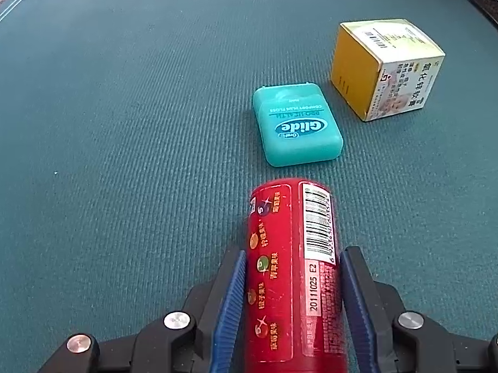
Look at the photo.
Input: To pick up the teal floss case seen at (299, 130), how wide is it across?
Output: Somewhere near 1.5 in.
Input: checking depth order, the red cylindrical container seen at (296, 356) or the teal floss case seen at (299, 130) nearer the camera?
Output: Going with the red cylindrical container.
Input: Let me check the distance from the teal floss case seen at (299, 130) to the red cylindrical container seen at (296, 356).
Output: My estimate is 4.2 in.
